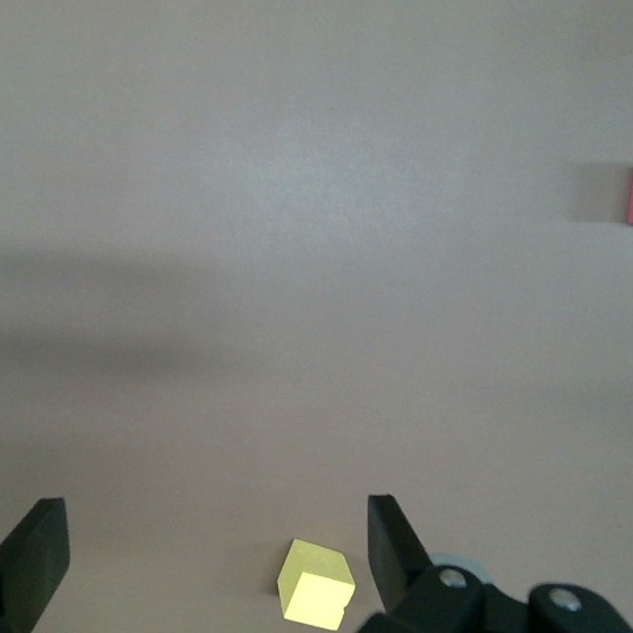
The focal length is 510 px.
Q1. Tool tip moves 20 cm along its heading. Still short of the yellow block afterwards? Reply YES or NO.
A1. YES

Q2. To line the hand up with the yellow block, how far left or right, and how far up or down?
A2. To face the yellow block head-on, the hand should translate 8.1 cm right and 25.8 cm down.

